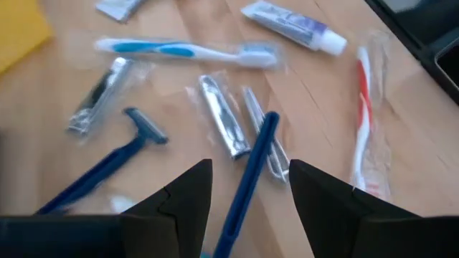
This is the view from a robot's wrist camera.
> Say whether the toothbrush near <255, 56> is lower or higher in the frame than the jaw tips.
Higher.
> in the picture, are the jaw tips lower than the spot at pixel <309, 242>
No.
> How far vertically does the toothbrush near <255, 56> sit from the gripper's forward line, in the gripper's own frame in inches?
1.9 up
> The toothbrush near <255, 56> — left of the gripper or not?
No.
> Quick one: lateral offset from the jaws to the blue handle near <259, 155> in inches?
0.3 right
